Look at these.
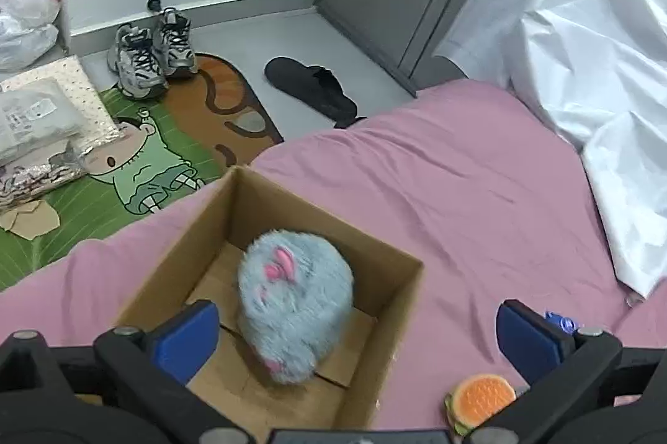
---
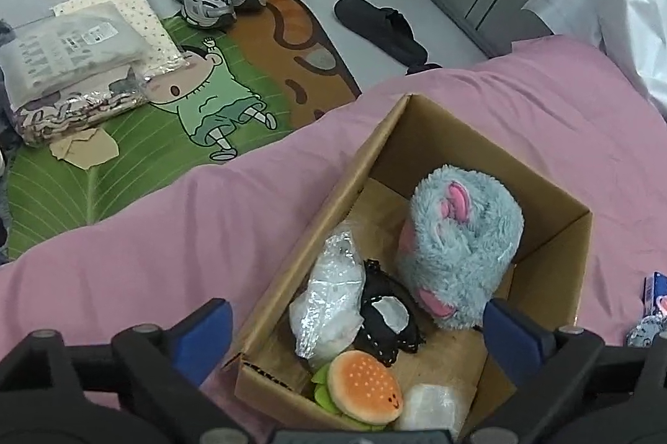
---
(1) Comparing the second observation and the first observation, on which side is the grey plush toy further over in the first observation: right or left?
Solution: left
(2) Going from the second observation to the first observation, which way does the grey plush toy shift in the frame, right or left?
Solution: left
